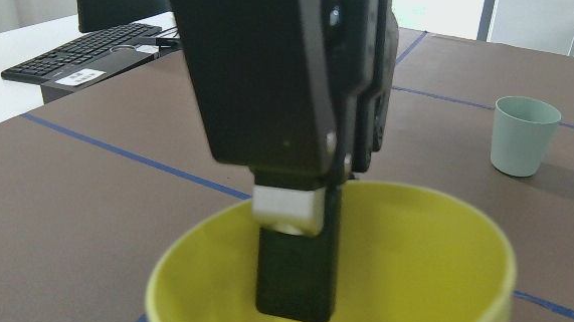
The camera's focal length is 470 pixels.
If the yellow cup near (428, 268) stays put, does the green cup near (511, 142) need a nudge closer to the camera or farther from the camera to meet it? closer
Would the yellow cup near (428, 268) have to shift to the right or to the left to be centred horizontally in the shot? left
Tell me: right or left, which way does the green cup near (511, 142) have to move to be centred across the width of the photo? left
